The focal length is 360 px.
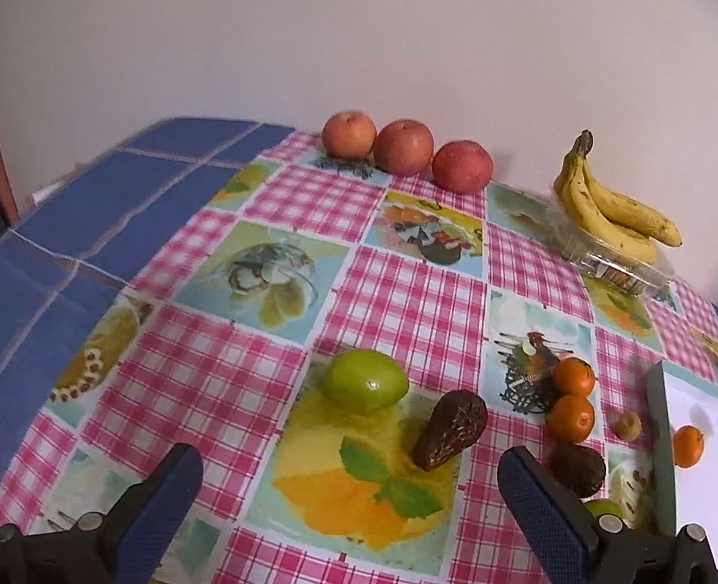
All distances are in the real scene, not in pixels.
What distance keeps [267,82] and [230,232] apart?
33.3 cm

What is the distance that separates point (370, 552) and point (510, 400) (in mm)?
149

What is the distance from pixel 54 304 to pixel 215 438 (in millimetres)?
210

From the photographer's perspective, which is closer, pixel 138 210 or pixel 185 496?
pixel 185 496

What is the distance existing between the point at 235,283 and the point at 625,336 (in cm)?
39.0

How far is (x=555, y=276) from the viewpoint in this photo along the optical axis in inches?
13.66

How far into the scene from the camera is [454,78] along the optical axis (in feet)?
1.390

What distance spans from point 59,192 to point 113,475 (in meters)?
0.433

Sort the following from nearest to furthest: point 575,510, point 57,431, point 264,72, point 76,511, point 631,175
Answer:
point 575,510
point 76,511
point 57,431
point 631,175
point 264,72

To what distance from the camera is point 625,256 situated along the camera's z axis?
325 millimetres

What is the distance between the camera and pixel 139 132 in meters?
0.503

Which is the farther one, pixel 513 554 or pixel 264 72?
pixel 264 72

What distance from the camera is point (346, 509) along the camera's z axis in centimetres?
17.2

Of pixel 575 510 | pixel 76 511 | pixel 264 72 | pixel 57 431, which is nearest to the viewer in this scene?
pixel 575 510

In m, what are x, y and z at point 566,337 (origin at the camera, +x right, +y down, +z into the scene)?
(0.194, 0.036, 0.290)

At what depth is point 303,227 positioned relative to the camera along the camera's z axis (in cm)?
33.7

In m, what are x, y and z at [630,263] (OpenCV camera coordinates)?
(0.319, -0.045, 0.330)

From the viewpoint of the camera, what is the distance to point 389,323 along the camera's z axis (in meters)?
0.272

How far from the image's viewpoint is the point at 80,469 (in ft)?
0.497

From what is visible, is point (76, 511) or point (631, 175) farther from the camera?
point (631, 175)

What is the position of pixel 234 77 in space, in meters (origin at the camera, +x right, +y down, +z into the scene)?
(-0.201, -0.369, 0.494)

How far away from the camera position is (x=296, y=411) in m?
0.210

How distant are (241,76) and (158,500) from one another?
611 mm
